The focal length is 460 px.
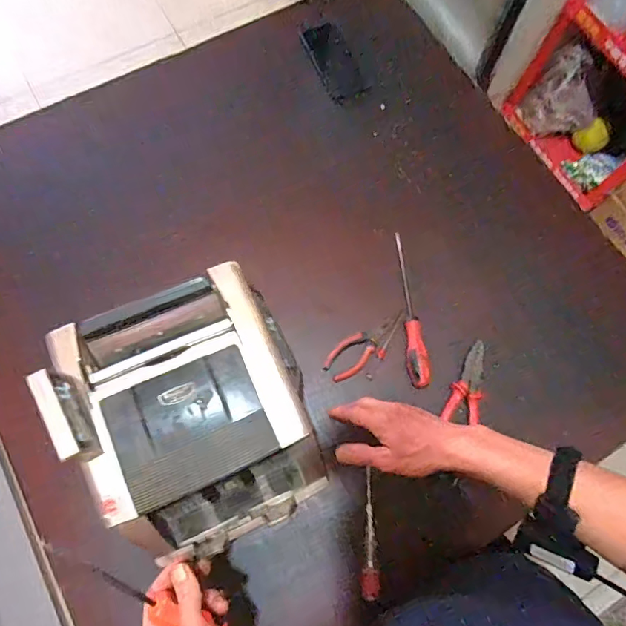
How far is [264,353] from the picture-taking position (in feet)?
1.76

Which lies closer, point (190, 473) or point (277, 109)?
point (190, 473)

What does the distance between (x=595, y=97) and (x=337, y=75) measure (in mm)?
871

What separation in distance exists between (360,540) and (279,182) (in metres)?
0.70

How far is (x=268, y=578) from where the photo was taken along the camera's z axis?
1.972 ft

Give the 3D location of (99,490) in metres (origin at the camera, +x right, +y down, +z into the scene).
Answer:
(-0.223, 0.186, 0.484)

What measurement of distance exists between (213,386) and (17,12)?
6.836 feet

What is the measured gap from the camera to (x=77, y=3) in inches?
72.96

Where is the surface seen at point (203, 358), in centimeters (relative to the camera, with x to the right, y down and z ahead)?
(-12.3, 5.1, 52.1)

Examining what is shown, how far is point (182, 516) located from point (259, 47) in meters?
0.83

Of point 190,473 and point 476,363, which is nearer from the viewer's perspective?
point 190,473

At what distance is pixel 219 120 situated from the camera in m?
0.94

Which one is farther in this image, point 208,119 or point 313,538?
point 208,119

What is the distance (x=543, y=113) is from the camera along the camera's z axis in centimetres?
144.4

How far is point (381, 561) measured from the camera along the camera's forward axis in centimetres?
60.2

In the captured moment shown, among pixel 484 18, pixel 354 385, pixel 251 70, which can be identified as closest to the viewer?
pixel 354 385

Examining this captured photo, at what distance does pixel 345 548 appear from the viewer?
61.1 cm

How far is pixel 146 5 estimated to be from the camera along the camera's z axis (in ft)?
6.01

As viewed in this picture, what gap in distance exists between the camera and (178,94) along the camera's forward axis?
0.91m

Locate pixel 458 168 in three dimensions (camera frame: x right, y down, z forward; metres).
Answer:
(0.246, -0.243, 0.779)

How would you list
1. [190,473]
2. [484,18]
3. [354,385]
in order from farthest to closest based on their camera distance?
[484,18]
[354,385]
[190,473]

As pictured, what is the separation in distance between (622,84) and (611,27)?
5.95 inches

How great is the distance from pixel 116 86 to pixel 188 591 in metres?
0.85
